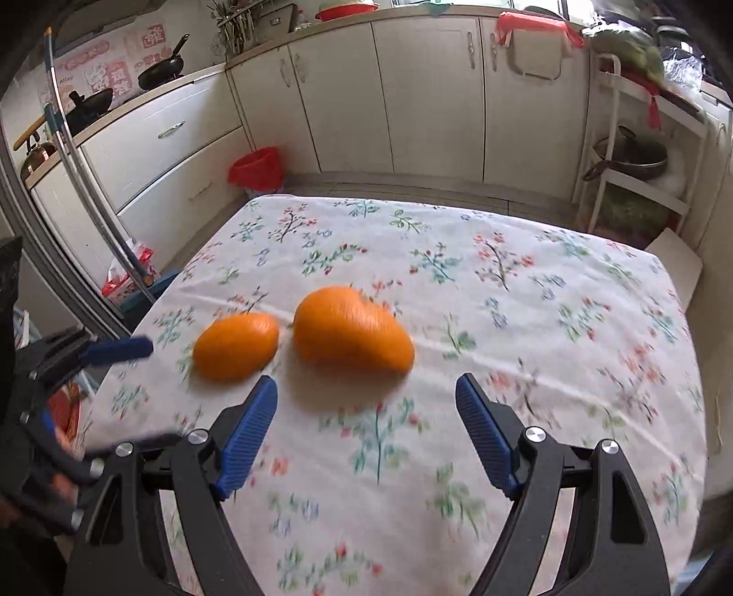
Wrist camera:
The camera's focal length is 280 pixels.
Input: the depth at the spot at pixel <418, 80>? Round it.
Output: 74 centimeters
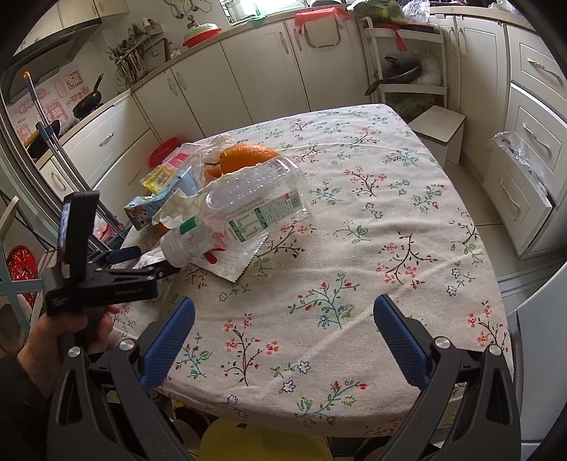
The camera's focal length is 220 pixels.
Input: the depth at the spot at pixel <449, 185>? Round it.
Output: 20 centimeters
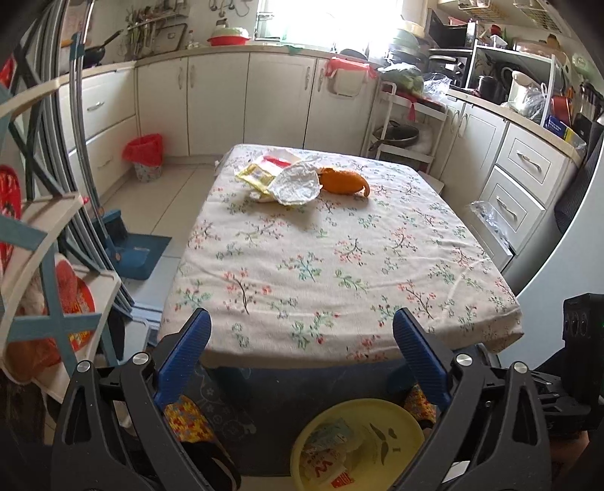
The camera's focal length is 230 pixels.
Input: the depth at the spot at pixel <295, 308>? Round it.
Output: 22 centimeters
